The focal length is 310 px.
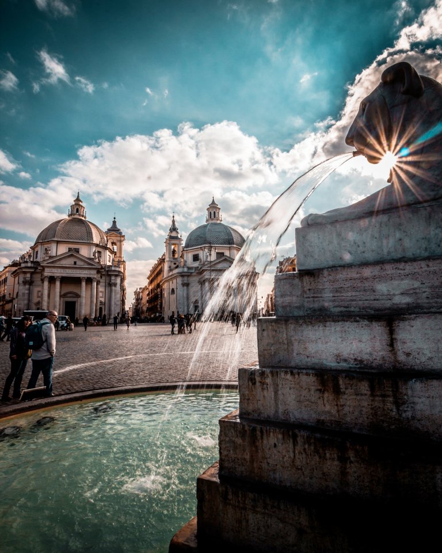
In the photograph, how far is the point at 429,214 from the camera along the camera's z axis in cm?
213

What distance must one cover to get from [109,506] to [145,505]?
32cm

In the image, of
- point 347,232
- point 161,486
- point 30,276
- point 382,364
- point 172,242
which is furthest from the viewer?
point 172,242

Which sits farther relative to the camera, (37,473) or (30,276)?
(30,276)

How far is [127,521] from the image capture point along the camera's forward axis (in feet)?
8.29

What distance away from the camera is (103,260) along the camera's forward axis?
6328 cm

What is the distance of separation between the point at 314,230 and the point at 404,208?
2.12 feet

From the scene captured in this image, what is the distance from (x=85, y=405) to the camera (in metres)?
5.70

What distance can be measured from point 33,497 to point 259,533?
7.49 ft

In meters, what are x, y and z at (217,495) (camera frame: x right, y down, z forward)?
(-0.02, 1.41, 1.98)

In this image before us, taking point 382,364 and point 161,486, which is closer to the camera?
point 382,364

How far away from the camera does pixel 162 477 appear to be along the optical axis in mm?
3158

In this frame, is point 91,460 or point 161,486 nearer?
point 161,486

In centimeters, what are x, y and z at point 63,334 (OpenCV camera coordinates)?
(-1346, 498, 2617)

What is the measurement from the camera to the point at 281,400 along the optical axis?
6.83 feet

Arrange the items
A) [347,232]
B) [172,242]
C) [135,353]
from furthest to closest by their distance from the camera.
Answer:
[172,242] > [135,353] > [347,232]

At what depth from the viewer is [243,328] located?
107 ft

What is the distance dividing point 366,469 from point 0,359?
13.4 metres

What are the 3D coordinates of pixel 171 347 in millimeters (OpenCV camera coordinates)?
(-2496, 3577, 15586)

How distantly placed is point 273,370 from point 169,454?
2344mm

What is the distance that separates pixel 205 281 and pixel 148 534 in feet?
197

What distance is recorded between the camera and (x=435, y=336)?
1831 millimetres

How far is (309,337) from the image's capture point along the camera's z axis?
217 cm
